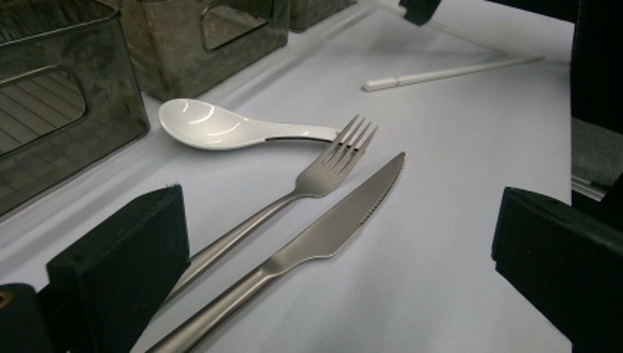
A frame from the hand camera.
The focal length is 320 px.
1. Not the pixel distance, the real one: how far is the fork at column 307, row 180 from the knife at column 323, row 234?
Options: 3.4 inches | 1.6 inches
1.6 inches
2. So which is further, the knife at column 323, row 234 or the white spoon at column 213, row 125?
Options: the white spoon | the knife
the white spoon
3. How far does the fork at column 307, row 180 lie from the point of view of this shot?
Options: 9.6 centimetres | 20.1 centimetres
20.1 centimetres
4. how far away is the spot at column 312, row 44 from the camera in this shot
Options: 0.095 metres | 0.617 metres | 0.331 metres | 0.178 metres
0.331 metres
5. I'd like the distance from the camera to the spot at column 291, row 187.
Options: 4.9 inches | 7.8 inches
7.8 inches
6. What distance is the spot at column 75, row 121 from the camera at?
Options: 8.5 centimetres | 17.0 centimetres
17.0 centimetres
